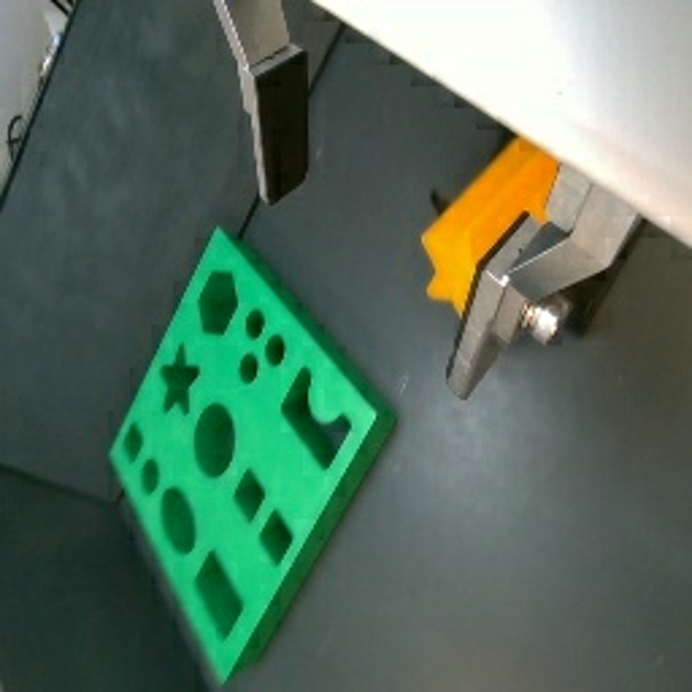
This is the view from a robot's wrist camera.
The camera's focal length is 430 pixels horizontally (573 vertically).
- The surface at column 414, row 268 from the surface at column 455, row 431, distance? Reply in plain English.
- ~11.4 centimetres
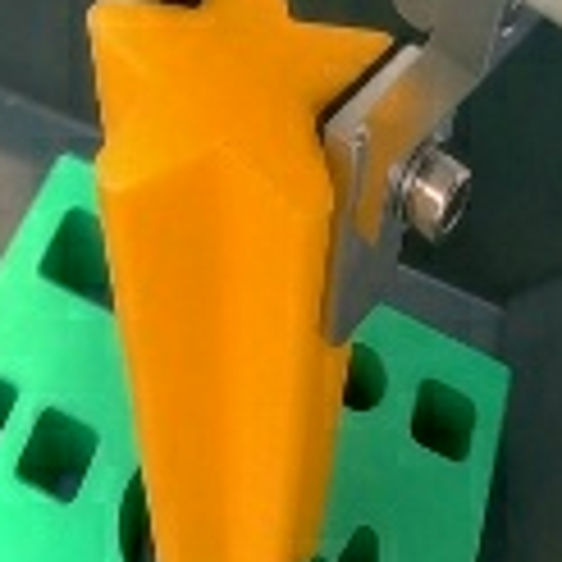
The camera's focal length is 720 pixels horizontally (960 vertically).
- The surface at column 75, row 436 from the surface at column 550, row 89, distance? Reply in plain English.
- ~24.7 centimetres
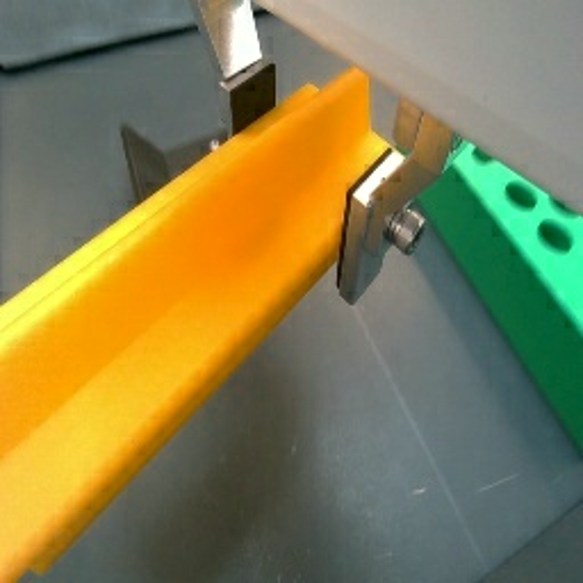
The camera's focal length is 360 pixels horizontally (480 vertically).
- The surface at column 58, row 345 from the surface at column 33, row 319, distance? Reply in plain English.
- ~0.9 centimetres
